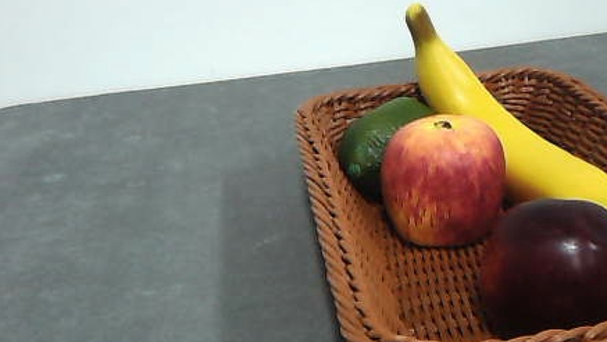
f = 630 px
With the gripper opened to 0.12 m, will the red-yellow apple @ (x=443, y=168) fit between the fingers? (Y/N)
Y

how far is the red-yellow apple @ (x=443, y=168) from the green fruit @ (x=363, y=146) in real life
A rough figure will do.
approx. 0.08 m

